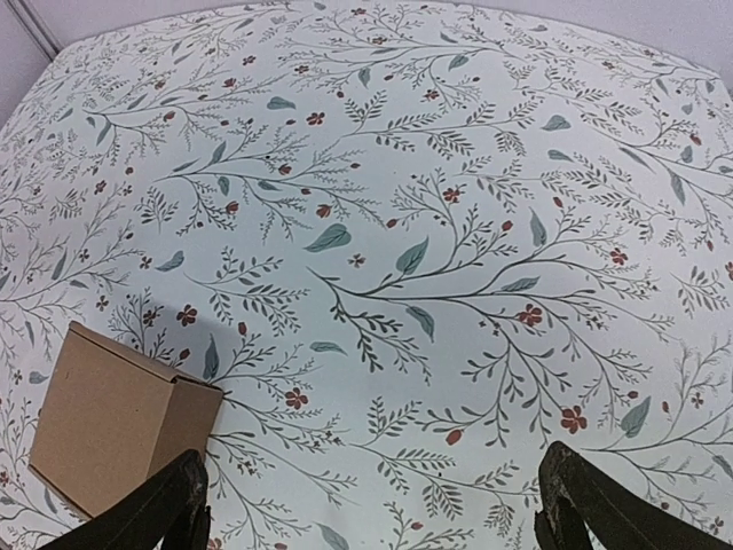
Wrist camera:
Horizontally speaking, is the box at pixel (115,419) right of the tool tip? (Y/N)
N.

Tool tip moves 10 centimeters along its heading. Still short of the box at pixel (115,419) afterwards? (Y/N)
N.

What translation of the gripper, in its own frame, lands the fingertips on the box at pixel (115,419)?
Left by 14.6 centimeters, down by 6.6 centimeters, forward by 6.7 centimeters.

